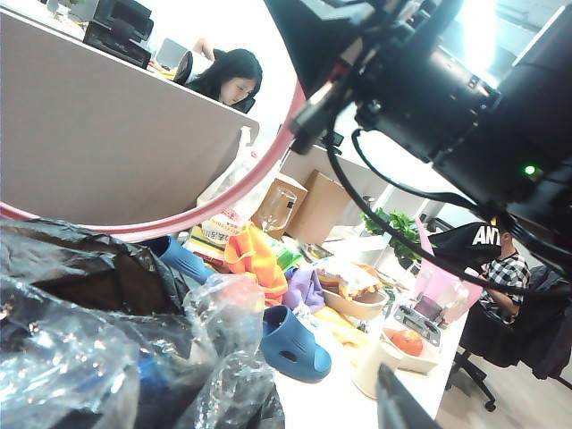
distance the point at (x=517, y=383) to the point at (x=271, y=260) (m):
3.56
dist the point at (x=471, y=319) to the point at (x=490, y=16) (m):
2.69
the point at (x=271, y=218) to the point at (x=77, y=33) dist (m):
3.26
the point at (x=490, y=16) distance to camera (m):
3.67
